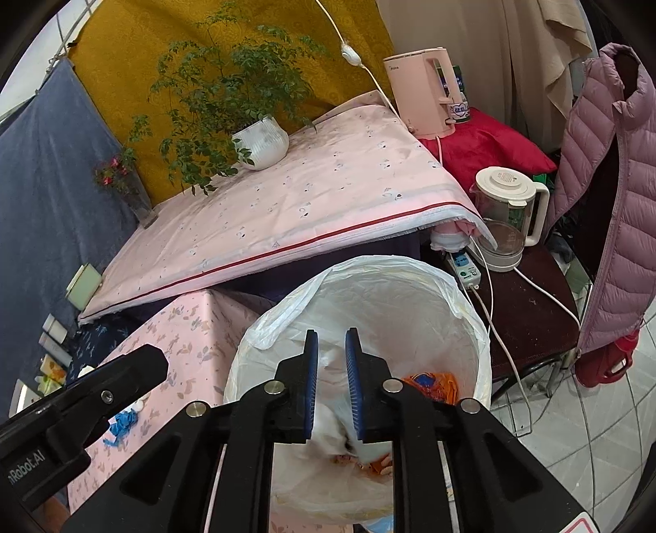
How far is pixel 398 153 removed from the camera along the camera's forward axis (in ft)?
1.373

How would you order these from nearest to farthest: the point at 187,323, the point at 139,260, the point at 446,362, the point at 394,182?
1. the point at 446,362
2. the point at 394,182
3. the point at 187,323
4. the point at 139,260

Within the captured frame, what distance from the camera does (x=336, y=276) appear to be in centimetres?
27.9

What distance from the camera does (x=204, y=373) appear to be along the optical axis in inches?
11.11

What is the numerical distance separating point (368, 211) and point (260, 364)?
224mm

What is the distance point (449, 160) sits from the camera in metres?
0.515

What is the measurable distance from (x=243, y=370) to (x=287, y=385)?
0.635 ft

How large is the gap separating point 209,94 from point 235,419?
2.380 ft

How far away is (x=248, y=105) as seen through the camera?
0.464 metres

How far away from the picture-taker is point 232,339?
1.302 ft

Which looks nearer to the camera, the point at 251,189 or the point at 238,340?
the point at 238,340

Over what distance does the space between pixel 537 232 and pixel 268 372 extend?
628 millimetres

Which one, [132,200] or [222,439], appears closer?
[222,439]

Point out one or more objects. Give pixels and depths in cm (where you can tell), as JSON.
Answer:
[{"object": "blurred white sheet", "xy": [328, 427]}, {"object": "orange wrapper", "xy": [431, 383], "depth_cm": 31.1}, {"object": "glass kettle", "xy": [506, 217]}, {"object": "power strip", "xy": [465, 267], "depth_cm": 51.7}, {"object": "white liner", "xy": [410, 271], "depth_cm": 23.9}, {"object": "pink dispenser", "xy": [427, 94], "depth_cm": 47.1}]

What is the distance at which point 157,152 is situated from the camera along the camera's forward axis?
0.849m

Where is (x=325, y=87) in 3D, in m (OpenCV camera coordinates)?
(-0.013, -0.620, 0.669)

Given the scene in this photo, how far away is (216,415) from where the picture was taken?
0.224ft

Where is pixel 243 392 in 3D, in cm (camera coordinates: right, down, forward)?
(-8.9, 12.1, 23.3)
